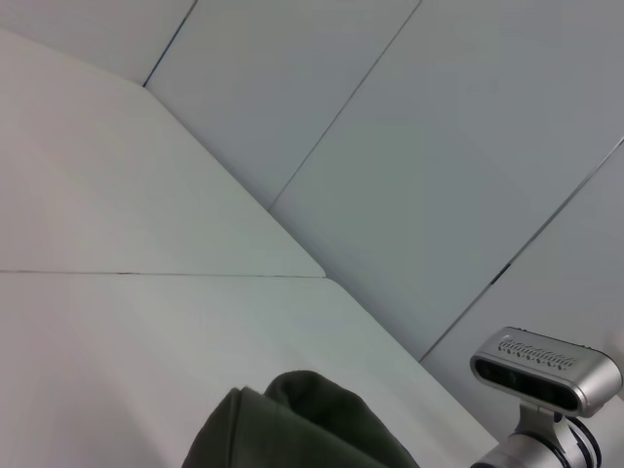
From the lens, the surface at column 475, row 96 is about 94.0 cm away.
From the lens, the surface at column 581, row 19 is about 87.5 cm away.
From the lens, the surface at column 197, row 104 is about 117.3 cm away.
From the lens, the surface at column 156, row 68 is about 121.2 cm away.
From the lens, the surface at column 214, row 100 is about 115.7 cm away.
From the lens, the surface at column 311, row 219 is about 105.8 cm away.
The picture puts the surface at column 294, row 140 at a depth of 107.8 cm.
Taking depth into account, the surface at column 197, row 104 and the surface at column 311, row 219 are 34.1 cm apart.
